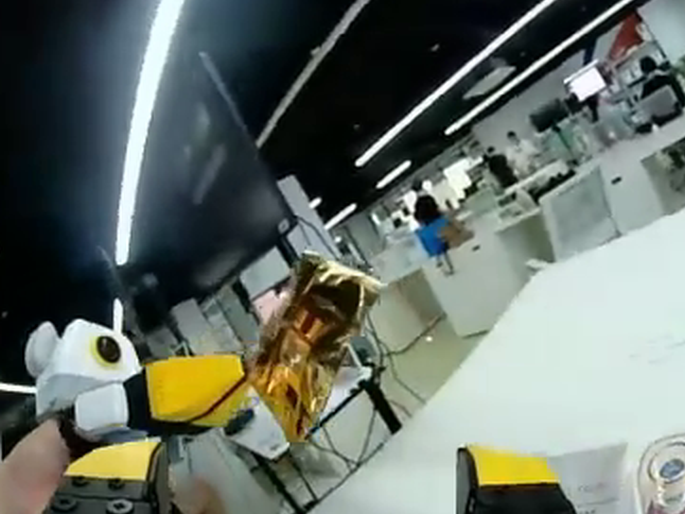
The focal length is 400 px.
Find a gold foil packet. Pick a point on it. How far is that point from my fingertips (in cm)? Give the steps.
Where the fingertips would meet: at (331, 425), depth ≈ 12.8 cm
Gold foil packet: at (322, 312), depth ≈ 14.1 cm
Forward = object depth − fingertip depth = 14.1 − 12.8 = 1.3 cm
Right of the fingertips ≈ -0.3 cm
Down from the fingertips ≈ -3.8 cm
Straight-line distance = √(forward² + right² + down²) = √(1.3² + (-0.3)² + (-3.8)²) = 4.0 cm
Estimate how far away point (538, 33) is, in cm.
408.7
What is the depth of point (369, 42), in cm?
332.1
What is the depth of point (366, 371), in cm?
76.4
